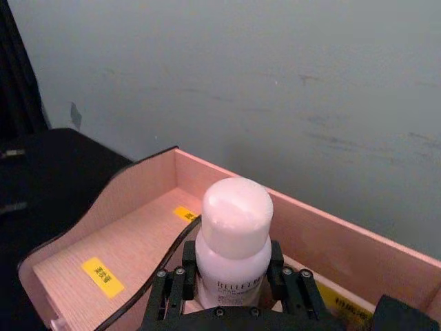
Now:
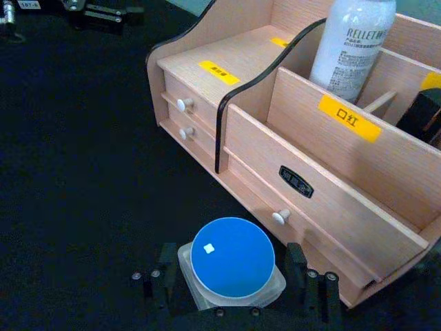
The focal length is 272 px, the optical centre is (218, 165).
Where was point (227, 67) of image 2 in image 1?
[115, 266]
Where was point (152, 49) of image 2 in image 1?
[24, 257]
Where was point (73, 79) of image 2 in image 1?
out of view
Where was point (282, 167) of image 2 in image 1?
out of view
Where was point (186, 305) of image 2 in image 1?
out of view
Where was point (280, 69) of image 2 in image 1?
hidden
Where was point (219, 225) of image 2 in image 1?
out of view
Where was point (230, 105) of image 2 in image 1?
out of view
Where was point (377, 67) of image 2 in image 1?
hidden
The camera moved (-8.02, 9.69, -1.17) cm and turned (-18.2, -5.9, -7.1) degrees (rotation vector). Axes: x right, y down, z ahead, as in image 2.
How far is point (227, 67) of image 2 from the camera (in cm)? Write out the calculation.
In image 1: (115, 266)
Lens distortion: small
Corrected for the turn = (115, 266) rotated by (18.2, 5.9, 7.1) degrees = (145, 163)
Disparity in y = 163 − 67 = 96 px
Pixels from centre = 163 − 165 = -2 px
Depth = (focal length × move down − pixels from centre × move ahead) ÷ disparity = (272 × 9.69 − (-2) × (-1.17)) ÷ 96 = (2635.68 − 2.34) ÷ 96 = 2633.34 ÷ 96 = 27.4 cm
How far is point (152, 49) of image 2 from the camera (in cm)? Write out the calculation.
In image 1: (24, 257)
Lens distortion: small
Corrected for the turn = (24, 257) rotated by (18.2, 5.9, 7.1) degrees = (66, 144)
Disparity in y = 144 − 49 = 95 px
Pixels from centre = 144 − 165 = -21 px
Depth = (focal length × move down − pixels from centre × move ahead) ÷ disparity = (272 × 9.69 − (-21) × (-1.17)) ÷ 95 = (2635.68 − 24.57) ÷ 95 = 2611.11 ÷ 95 = 27.5 cm
